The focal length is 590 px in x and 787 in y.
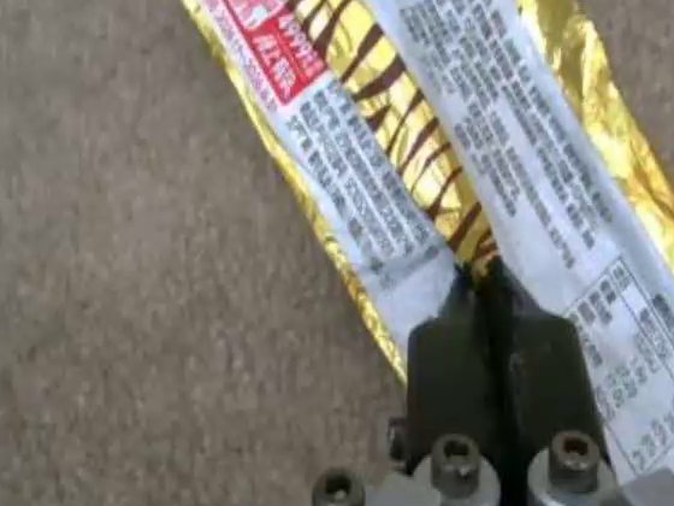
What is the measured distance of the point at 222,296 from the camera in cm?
14.6

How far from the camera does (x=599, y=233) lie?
12.5 centimetres

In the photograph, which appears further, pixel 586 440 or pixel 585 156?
pixel 585 156

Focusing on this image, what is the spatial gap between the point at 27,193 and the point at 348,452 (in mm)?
93

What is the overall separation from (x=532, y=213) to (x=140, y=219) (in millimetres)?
94

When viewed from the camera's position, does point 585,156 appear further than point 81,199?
No

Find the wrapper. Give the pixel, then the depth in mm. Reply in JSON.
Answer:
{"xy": [425, 78], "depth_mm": 135}

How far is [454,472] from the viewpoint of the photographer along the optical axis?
87mm

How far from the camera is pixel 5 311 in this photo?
0.15m

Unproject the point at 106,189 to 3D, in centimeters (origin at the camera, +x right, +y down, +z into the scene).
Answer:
(-5.6, -1.1, 15.5)

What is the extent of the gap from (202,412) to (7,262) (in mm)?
56

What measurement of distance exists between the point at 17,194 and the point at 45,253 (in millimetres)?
14

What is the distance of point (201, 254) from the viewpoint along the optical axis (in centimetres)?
14.9

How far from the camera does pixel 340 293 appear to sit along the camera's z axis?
0.14 m

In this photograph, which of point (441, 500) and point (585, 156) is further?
point (585, 156)

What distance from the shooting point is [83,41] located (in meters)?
0.16

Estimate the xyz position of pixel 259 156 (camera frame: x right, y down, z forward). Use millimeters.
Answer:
(-18, -17, 150)

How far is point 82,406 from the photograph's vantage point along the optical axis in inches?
5.86
